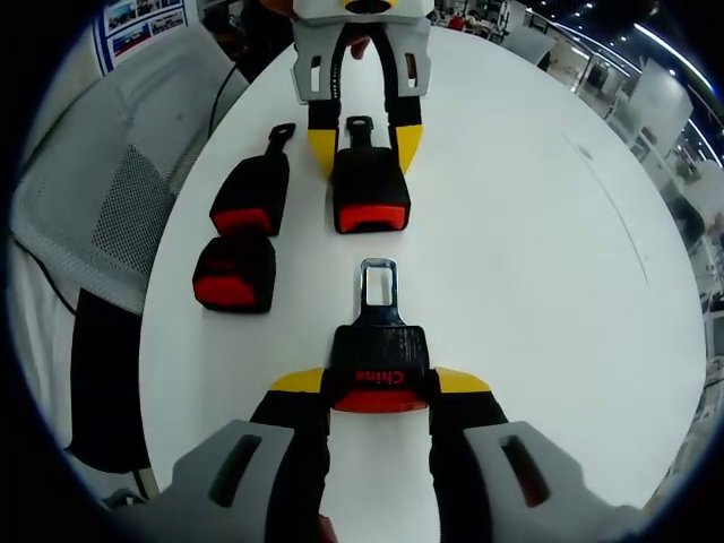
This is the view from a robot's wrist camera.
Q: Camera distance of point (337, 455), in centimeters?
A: 11 cm.
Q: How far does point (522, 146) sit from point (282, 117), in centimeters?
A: 32 cm.
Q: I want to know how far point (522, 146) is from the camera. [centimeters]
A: 24 cm.
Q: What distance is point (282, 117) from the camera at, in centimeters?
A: 25 cm.
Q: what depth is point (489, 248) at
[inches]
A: 7 in.
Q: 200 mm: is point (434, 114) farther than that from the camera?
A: Yes.
